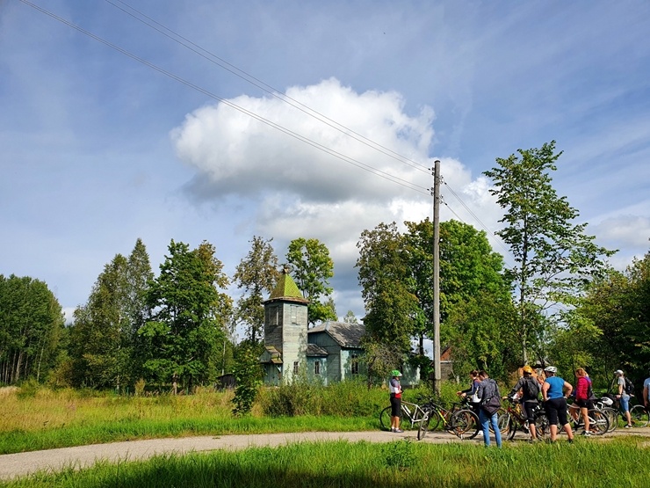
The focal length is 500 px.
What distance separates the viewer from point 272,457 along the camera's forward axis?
9031 millimetres

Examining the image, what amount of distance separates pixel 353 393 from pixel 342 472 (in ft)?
41.3

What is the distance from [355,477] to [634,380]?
2129 cm

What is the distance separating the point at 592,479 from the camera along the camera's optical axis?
283 inches

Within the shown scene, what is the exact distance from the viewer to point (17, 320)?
214 feet

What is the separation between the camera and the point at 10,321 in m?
64.9

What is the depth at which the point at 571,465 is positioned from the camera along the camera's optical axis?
827cm

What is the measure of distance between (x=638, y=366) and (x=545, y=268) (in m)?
7.25

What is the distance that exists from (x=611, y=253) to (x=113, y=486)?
2003cm

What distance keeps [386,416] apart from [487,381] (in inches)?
246

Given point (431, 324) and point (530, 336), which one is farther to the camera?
point (431, 324)

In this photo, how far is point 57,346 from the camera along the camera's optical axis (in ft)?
240

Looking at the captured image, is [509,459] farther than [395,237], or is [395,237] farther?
[395,237]

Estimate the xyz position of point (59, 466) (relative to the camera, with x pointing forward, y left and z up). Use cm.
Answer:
(946, 507, -424)

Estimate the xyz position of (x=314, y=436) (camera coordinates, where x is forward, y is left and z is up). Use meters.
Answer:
(14.52, 0.30, -5.63)

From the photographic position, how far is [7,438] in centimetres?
1360

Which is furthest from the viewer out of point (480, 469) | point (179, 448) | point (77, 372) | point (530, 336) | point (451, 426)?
point (77, 372)

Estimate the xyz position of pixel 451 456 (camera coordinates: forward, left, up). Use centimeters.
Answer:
(948, -243, -406)

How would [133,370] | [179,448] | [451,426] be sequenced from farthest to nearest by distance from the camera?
[133,370]
[451,426]
[179,448]

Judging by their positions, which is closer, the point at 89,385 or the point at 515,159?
the point at 515,159

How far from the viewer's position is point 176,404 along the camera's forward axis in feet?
64.1

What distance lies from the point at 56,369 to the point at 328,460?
55.0 meters

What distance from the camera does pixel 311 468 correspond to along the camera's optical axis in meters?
8.10
